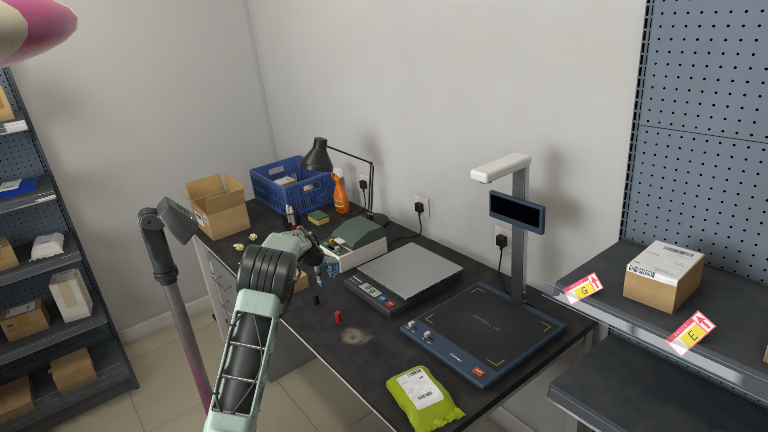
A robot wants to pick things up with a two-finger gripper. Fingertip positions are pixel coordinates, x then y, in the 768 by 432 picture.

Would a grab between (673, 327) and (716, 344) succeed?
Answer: No

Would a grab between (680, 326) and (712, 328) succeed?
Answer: No

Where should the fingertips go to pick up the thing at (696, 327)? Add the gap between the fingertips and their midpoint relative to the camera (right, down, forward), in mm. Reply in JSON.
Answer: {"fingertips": [[677, 321], [721, 336]], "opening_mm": 70, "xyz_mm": [567, 203, 884]}

